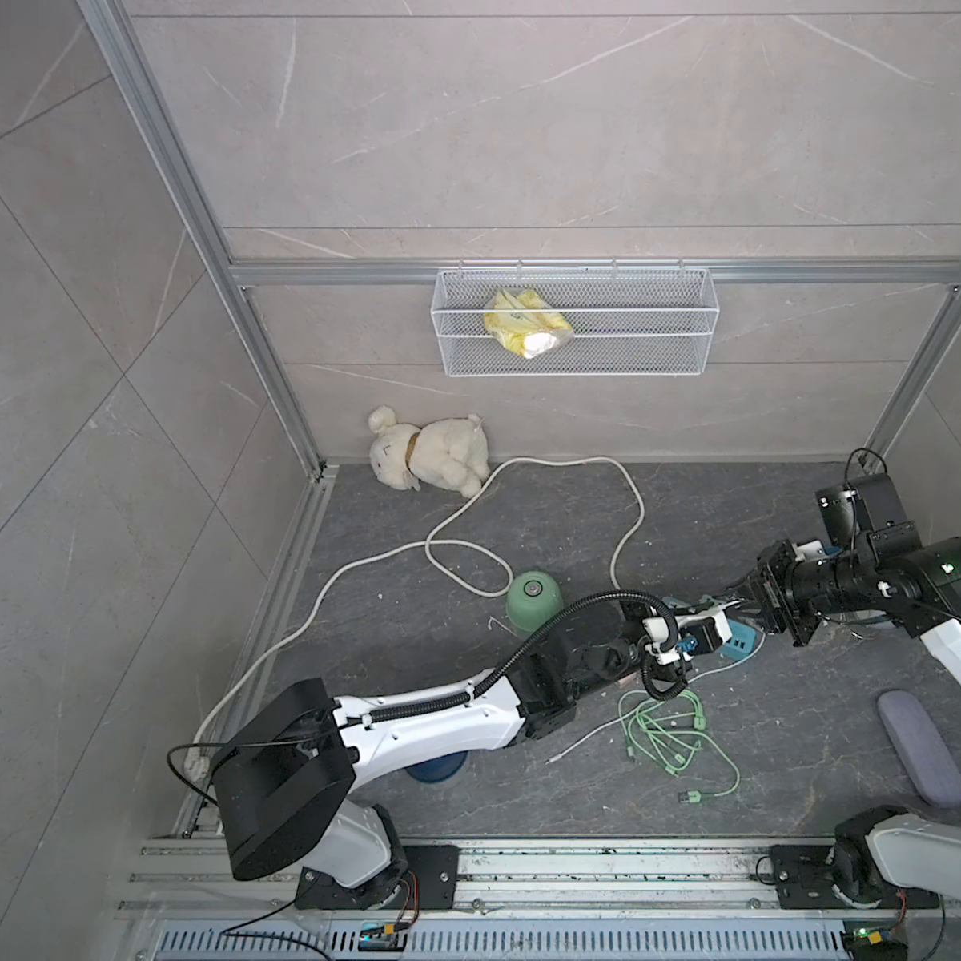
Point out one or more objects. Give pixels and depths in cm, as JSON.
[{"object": "yellow packet in basket", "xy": [520, 318], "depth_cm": 87.1}, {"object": "aluminium base rail", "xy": [724, 898], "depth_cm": 74.3}, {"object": "white plush teddy bear", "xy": [449, 452], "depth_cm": 111.2}]
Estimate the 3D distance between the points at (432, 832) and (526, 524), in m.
0.55
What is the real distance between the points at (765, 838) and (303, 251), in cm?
110.2
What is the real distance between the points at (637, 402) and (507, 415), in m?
0.26
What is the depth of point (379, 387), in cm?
112.4
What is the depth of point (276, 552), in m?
1.15
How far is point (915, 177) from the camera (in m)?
0.85
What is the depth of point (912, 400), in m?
1.12
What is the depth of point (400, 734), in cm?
47.9
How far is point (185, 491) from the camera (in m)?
0.86
